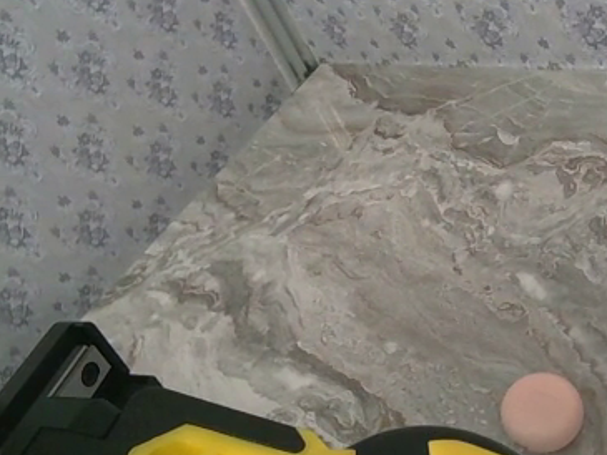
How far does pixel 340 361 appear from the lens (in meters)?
0.50

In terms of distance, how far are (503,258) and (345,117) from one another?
0.32 metres

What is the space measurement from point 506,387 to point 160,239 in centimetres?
45.0

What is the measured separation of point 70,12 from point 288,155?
27.1 cm

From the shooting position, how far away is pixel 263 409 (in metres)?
0.50

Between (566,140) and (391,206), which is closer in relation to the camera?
(566,140)

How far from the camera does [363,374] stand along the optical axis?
1.577ft

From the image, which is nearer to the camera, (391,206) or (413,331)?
(413,331)

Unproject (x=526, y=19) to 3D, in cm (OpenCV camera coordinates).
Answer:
(22.4, -21.1, 63.2)

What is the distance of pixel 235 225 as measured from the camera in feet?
2.29

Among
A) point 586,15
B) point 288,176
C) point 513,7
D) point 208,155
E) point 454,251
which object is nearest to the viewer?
point 454,251

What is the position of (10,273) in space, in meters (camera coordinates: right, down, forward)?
(-0.305, 0.048, 0.723)

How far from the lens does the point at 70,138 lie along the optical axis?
741 mm

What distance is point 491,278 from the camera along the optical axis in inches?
19.04

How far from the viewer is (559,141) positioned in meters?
0.55

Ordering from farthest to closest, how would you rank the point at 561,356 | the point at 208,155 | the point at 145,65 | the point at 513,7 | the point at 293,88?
the point at 293,88 > the point at 208,155 > the point at 145,65 > the point at 513,7 > the point at 561,356

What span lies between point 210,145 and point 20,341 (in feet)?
1.05

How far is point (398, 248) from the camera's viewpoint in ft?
1.83

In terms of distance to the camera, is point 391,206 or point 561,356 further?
point 391,206

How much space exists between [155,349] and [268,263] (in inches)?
5.10

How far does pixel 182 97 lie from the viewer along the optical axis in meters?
0.82

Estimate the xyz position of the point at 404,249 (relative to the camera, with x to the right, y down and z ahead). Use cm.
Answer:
(8.7, 1.9, 55.1)

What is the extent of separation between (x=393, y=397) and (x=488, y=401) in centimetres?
6.9
